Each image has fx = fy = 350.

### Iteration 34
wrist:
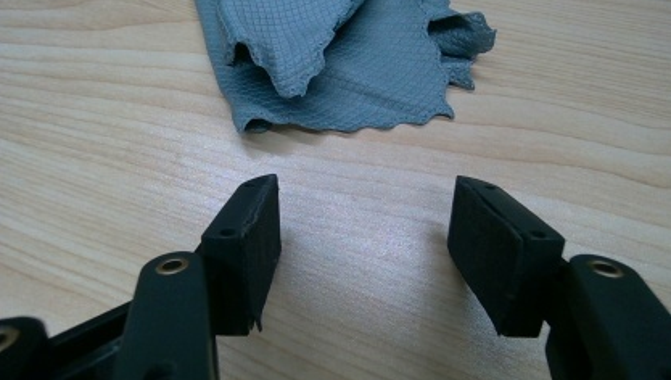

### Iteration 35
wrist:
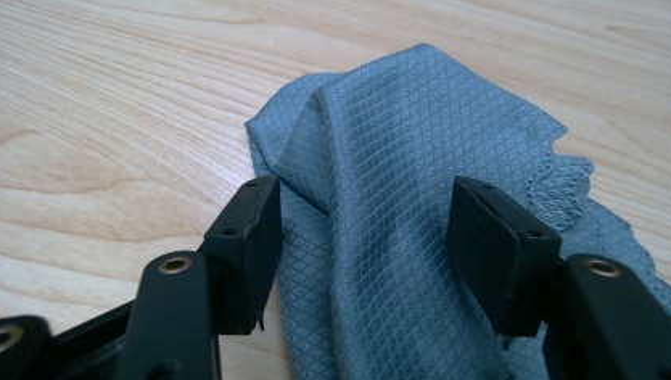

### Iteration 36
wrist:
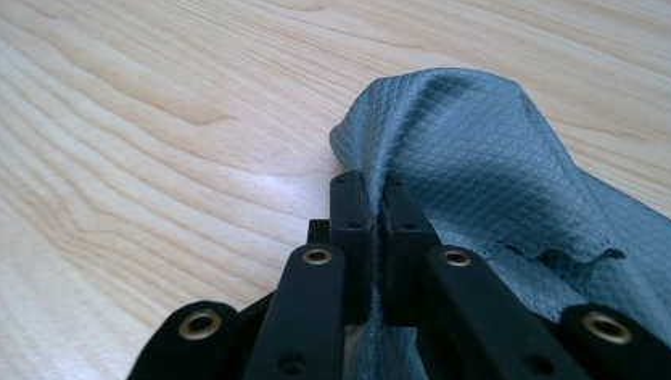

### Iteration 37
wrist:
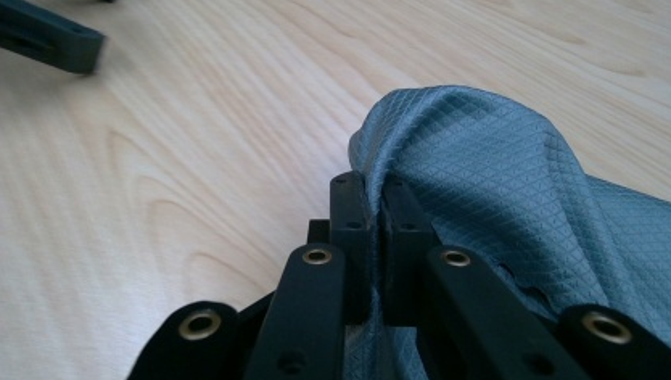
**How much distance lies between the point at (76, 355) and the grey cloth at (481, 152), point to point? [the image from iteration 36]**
142 mm

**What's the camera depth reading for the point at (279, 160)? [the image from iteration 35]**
109 mm

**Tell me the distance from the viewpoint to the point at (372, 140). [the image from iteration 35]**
104 mm

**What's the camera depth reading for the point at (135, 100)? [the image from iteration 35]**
146 mm

